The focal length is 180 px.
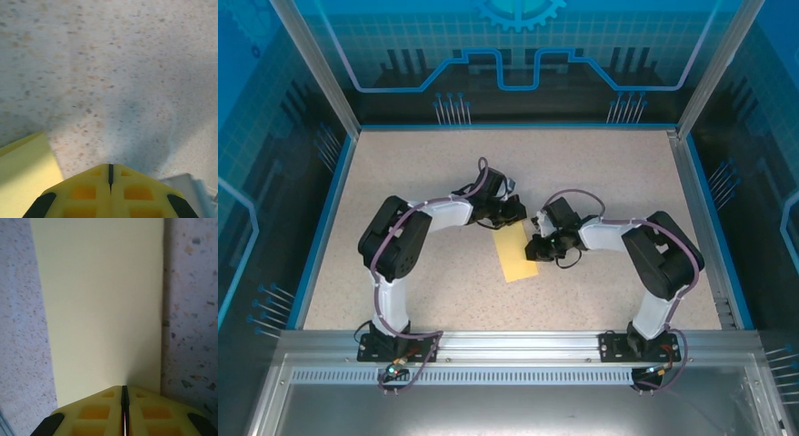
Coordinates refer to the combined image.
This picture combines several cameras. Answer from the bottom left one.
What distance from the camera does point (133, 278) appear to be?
0.079m

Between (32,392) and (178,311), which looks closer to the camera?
(178,311)

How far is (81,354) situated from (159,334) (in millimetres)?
59

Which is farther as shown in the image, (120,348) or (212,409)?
(120,348)

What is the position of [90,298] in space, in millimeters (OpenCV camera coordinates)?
(-10, -16, 100)

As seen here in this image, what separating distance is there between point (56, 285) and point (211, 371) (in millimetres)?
102

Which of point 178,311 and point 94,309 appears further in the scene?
point 94,309

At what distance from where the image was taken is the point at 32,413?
0.202 m

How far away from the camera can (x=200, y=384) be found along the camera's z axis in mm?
67

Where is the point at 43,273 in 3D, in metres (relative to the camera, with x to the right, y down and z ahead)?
(-0.045, -0.037, 0.126)

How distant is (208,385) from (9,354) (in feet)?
0.690

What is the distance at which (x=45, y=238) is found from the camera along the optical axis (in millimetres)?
116

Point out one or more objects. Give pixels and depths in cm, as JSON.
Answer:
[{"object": "paper", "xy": [99, 304], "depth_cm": 9.6}]

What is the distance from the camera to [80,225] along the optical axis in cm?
9.4

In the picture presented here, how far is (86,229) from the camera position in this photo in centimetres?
9.2

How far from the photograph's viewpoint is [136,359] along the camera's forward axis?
8.7 cm

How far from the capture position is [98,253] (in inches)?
3.51

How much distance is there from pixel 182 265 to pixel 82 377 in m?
0.093
